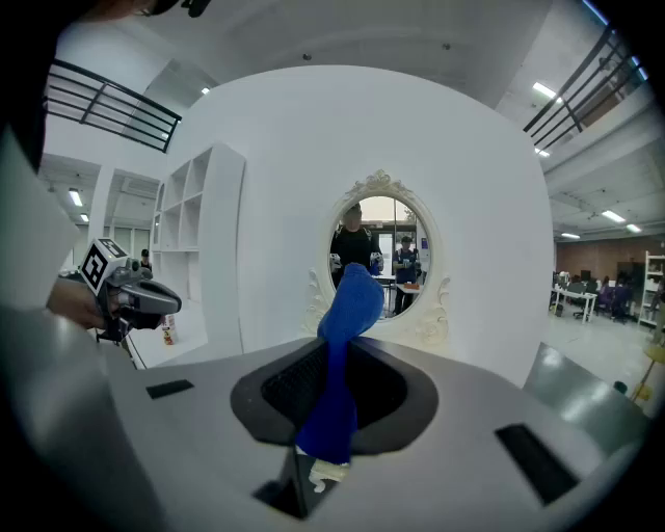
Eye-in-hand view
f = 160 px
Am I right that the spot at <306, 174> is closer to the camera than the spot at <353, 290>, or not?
no
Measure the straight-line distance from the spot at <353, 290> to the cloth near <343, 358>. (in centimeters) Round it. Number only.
5
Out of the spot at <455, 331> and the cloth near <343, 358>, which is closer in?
cloth near <343, 358>
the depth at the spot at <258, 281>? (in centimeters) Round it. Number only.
86
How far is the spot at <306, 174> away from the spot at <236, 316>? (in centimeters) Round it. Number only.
98
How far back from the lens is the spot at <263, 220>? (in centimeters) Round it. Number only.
84
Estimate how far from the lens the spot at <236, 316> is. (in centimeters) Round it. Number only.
91
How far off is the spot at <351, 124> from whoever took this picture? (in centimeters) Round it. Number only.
67
